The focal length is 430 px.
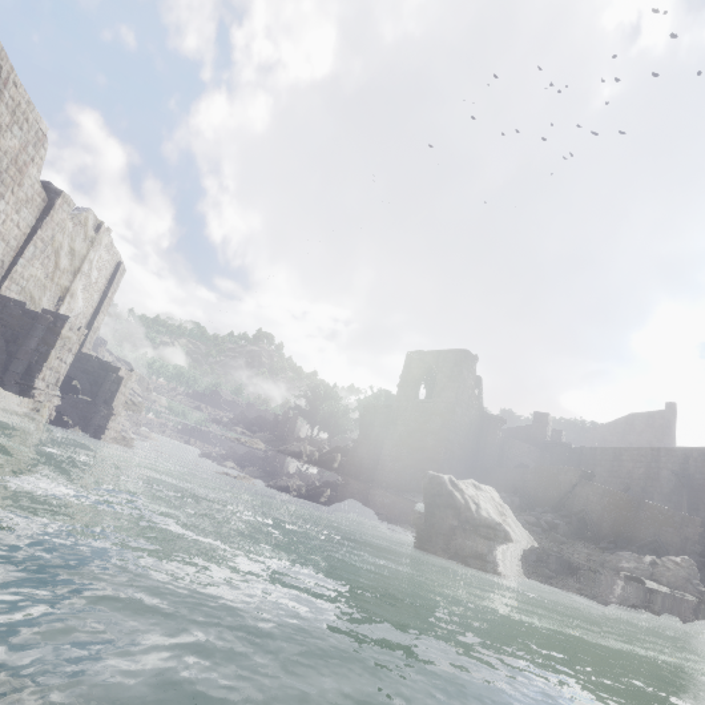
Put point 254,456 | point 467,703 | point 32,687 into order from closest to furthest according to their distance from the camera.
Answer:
point 32,687, point 467,703, point 254,456

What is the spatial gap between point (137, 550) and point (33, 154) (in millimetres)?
18054

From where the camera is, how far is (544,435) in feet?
120

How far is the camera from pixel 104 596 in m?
4.60

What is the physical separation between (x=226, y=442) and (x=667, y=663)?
31895 millimetres

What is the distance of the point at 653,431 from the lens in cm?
5984

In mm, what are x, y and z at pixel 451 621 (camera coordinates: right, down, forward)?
(2253, 6107, 9562)

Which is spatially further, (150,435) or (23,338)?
(150,435)

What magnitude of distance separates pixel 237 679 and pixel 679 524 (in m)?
19.3

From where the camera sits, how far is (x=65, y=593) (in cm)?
433

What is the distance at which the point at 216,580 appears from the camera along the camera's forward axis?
6699 mm

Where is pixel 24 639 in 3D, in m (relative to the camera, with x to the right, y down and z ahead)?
(-2.58, 2.26, 3.38)

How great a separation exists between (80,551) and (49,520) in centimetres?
178

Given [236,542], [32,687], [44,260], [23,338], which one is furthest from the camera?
[44,260]

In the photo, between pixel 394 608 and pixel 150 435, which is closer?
pixel 394 608

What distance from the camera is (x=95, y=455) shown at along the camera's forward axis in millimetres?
9518

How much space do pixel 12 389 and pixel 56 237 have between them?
8014mm

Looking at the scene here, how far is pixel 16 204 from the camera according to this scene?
56.9ft

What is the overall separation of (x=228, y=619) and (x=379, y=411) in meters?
33.1

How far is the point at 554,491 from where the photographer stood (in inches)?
933

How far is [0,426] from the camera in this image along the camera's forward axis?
7140 millimetres

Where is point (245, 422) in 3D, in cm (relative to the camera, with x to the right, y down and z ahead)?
(-1816, 1195, 7273)

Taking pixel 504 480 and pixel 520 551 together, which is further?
pixel 504 480
